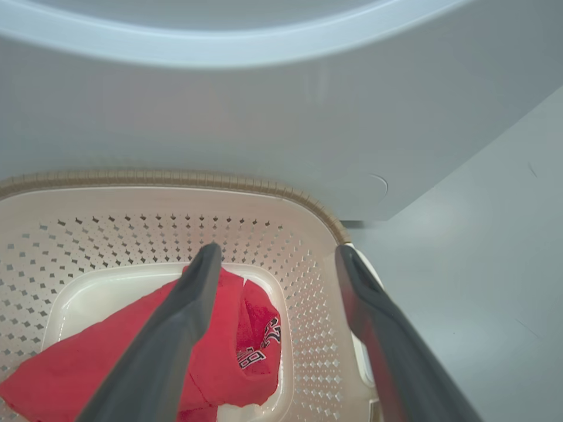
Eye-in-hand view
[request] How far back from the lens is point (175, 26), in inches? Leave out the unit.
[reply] 6.2
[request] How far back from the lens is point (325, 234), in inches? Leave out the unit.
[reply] 8.8
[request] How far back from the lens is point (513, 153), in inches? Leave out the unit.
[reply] 24.5
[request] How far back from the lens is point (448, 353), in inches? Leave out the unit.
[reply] 13.6
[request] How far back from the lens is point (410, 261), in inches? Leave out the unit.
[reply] 15.9
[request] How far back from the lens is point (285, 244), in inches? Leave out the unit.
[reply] 10.5
